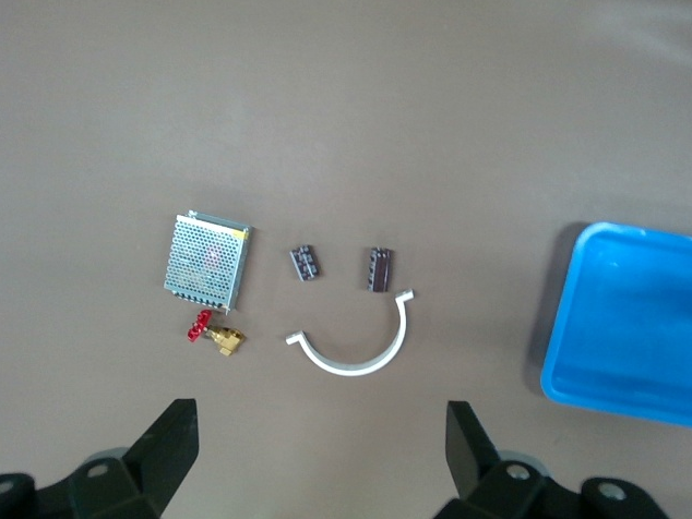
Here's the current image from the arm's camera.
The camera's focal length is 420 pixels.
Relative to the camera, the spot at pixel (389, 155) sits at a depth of 603 millimeters.
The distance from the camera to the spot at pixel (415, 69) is 586 millimeters.
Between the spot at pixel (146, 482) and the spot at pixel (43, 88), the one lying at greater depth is the spot at pixel (43, 88).
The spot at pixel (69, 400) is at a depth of 683 millimeters.
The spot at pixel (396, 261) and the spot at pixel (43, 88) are 577 millimeters apart.
